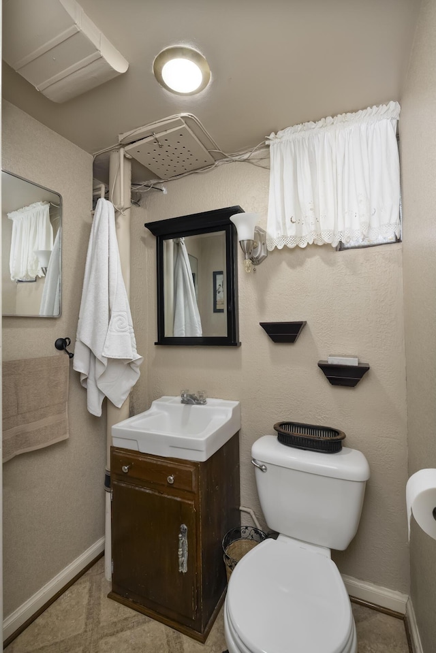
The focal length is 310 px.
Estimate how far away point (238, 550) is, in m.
1.633
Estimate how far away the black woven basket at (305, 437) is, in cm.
145.9
